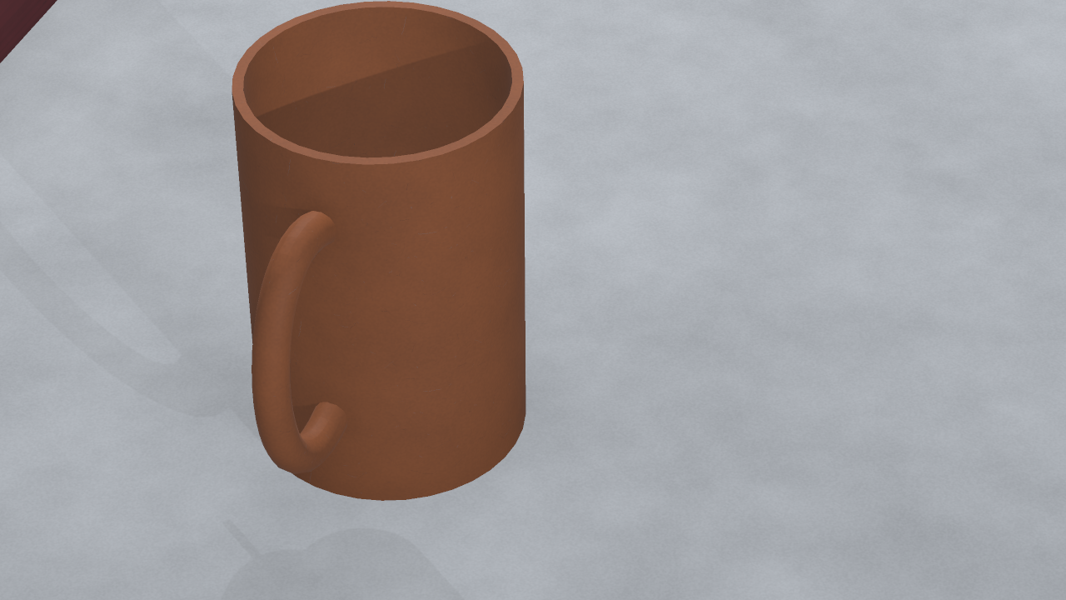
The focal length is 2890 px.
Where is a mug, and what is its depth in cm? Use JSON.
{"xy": [384, 246], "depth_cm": 74.6}
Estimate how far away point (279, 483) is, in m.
0.807
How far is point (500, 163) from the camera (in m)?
0.752
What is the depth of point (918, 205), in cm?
90.8
